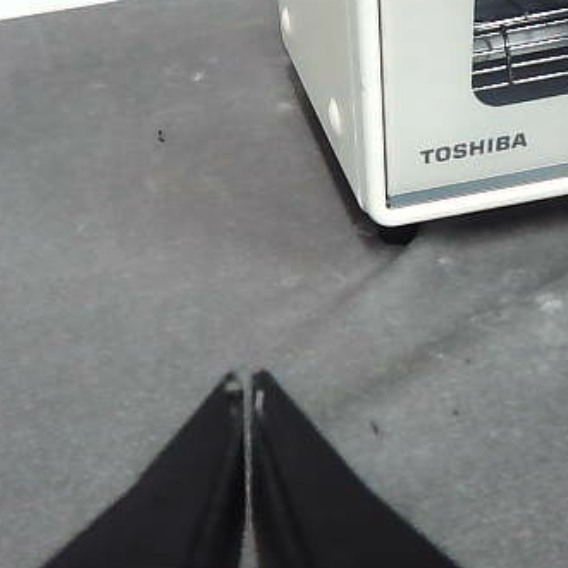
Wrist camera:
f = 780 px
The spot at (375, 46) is 10.1 cm above the work surface.
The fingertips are 11.8 cm off the work surface.
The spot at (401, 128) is 6.7 cm above the work surface.
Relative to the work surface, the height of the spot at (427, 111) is 7.2 cm.
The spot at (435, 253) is 0.0 cm above the work surface.
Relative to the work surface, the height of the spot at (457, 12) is 10.9 cm.
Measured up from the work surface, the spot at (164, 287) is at 0.0 cm.
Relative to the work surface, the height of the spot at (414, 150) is 5.6 cm.
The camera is 21.0 cm above the work surface.
